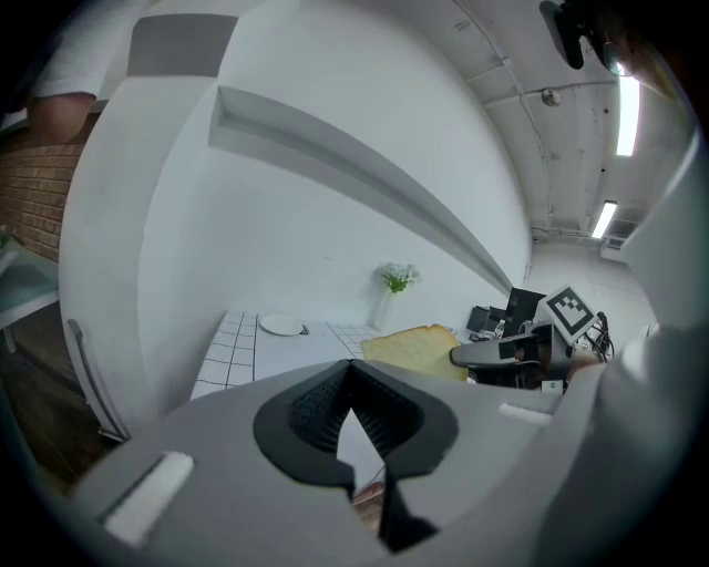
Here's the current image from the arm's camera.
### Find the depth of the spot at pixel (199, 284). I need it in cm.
About 47.3 centimetres.

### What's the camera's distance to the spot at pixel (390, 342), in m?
About 0.234 metres.

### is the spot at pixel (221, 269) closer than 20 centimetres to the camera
Nope.

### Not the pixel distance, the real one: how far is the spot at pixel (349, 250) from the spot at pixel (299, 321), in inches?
About 14.4 inches.

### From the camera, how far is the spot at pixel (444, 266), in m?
About 1.093 metres.

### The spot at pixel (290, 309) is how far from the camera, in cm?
About 65.6 centimetres.

